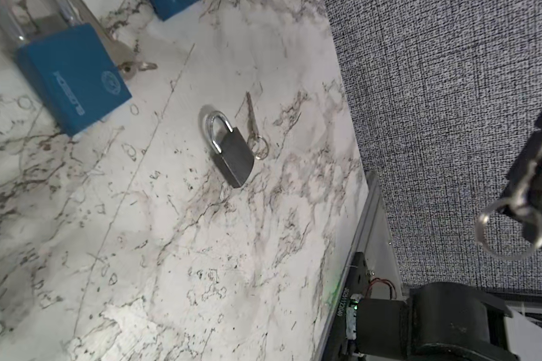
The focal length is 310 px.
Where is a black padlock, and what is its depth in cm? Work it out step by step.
Pixel: (234, 158)
Opposite edges: (207, 115), (247, 179)
Size in the image = √((247 - 207)² + (179 - 115)²) = 75 px
True size ≈ 5.1 cm
Distance = focal length × true size / size in the image = 310 × 5.1 / 75 = 21.1 cm
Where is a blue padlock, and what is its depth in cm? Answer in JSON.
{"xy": [68, 68], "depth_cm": 13.0}
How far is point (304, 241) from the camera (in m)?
0.328
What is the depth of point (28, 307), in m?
0.123
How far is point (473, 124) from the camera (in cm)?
49.6
